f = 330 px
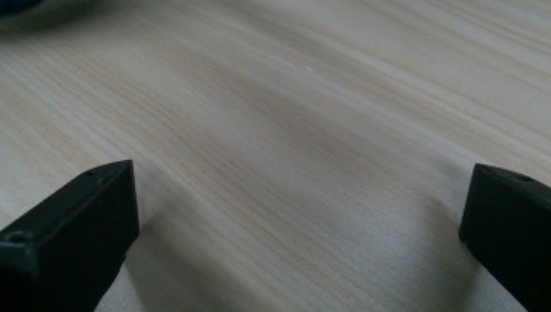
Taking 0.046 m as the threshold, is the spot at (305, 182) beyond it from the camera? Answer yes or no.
yes
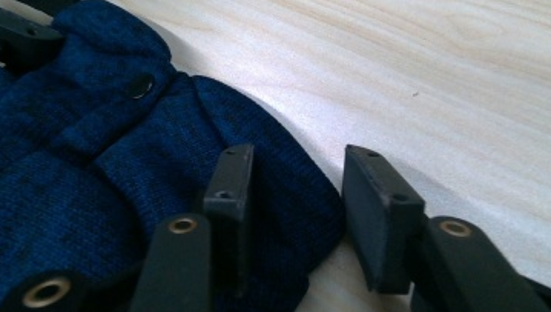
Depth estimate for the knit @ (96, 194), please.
0.080 m
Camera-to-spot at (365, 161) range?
0.085 m
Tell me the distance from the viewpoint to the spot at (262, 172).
0.095 m
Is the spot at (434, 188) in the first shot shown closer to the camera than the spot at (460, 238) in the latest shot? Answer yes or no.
no
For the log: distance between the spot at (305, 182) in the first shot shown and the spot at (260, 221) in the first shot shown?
0.019 m
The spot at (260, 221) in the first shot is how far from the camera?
0.100 m
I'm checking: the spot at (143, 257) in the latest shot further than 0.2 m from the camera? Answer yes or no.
no
